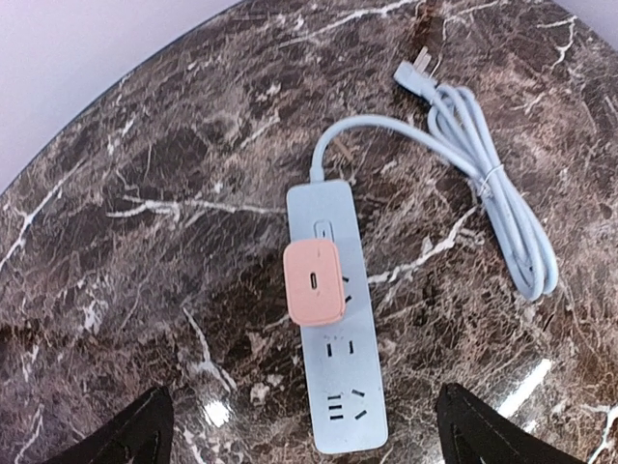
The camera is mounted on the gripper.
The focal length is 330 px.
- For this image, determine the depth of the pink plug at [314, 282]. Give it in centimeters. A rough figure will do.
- 16 centimeters
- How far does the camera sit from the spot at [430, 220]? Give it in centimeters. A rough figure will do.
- 23 centimeters
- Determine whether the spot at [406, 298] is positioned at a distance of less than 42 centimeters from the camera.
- yes
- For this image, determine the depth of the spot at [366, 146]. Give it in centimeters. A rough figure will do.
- 26 centimeters
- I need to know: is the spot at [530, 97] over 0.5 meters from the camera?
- no
